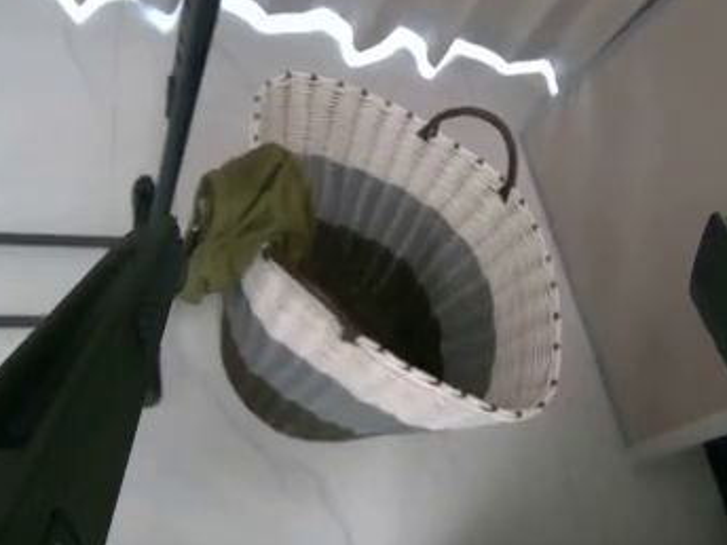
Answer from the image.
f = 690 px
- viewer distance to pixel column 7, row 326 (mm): 1065
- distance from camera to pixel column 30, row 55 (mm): 1294
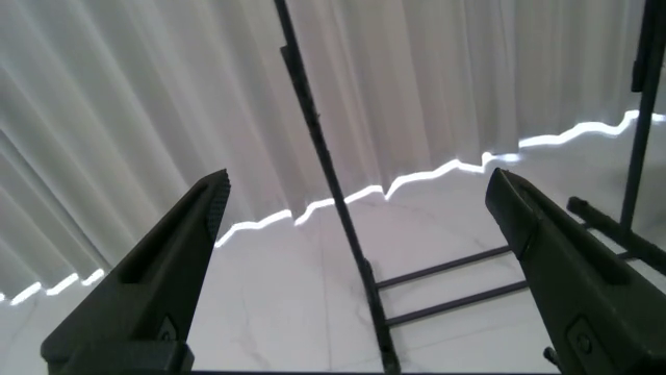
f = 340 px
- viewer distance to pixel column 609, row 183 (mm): 1173
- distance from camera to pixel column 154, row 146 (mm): 1391
